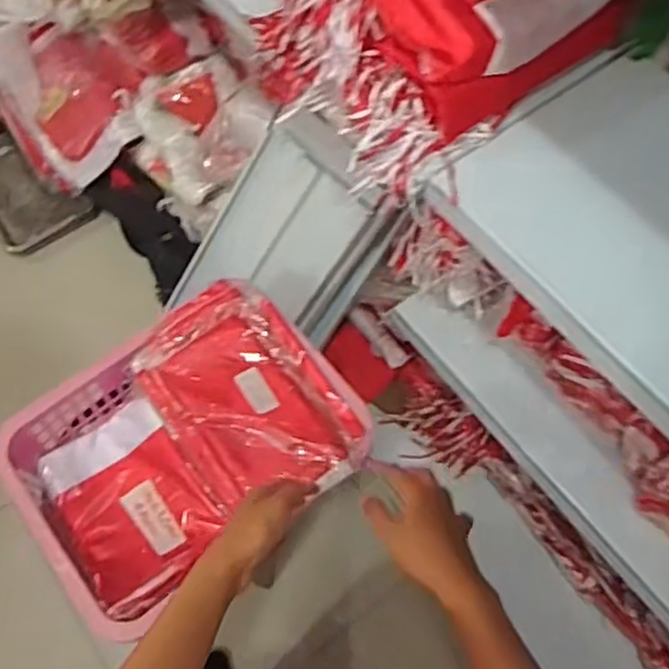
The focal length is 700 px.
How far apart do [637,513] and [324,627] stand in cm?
59.5

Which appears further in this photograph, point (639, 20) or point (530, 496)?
point (530, 496)

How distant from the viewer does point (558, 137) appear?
83.4cm

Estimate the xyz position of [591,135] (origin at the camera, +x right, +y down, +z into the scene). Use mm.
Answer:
(290, -229, 836)

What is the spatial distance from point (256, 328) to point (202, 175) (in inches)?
20.78

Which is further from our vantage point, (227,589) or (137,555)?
(137,555)

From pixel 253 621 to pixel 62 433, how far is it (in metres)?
0.588

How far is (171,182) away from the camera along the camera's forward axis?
1.389 m

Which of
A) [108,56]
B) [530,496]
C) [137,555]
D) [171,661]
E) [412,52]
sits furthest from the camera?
[108,56]

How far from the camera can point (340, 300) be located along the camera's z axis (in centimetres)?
120.6

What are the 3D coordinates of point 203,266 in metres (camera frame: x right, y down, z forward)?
(-0.243, -0.124, 1.262)

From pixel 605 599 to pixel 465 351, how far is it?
0.472 meters

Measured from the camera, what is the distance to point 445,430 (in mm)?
1283

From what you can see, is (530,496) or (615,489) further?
(530,496)

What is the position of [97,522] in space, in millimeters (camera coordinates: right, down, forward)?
(-311, 246, 894)

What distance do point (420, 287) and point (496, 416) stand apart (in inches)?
8.78

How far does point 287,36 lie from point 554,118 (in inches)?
13.17

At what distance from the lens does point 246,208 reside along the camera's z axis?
1.204 meters

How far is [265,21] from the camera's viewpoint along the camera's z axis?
88.4 centimetres

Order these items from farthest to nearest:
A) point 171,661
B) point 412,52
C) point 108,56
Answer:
point 108,56 > point 412,52 > point 171,661

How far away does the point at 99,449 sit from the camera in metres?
0.931

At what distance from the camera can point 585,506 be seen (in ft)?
3.448

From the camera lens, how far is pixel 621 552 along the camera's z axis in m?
1.022
